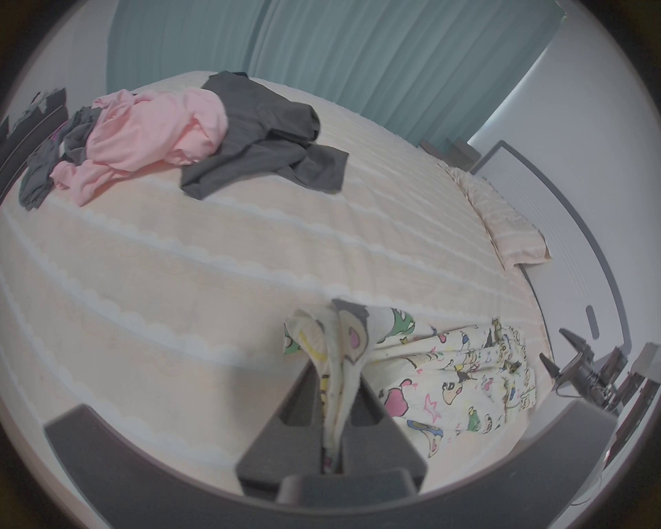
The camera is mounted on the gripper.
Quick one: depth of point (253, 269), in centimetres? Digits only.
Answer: 16
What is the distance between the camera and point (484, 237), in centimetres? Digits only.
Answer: 56
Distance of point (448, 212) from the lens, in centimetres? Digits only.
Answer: 47
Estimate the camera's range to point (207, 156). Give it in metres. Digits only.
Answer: 0.18
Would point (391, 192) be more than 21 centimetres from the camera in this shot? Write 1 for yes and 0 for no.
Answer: 1
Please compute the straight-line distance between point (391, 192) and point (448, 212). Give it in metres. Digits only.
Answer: 0.25
